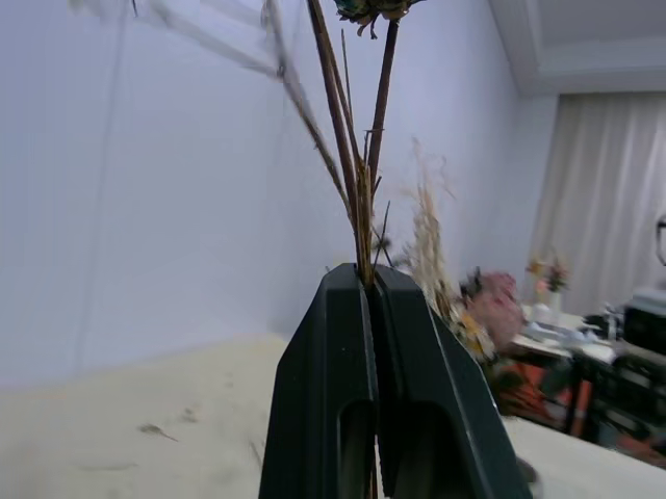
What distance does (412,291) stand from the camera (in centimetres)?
7.7

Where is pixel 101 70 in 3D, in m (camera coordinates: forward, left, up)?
(0.522, 0.298, 0.234)

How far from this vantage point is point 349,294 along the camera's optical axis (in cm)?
7.6

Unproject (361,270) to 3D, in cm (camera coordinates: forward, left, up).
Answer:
(9.1, -0.6, -0.4)

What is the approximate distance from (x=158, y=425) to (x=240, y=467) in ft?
0.37

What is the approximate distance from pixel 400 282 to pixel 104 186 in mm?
575

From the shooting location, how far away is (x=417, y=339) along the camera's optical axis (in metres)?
0.07

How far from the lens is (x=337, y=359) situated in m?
0.06

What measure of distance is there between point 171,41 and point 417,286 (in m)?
0.66

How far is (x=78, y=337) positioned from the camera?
0.55 meters

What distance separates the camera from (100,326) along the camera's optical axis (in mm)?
570

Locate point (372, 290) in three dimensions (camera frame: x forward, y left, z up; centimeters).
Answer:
(8.3, -0.8, -0.8)

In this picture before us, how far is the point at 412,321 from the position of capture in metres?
0.07

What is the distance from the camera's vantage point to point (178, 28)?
23.62 inches

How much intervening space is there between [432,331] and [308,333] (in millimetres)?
21

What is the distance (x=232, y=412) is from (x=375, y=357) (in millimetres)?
505

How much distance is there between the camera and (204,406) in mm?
518
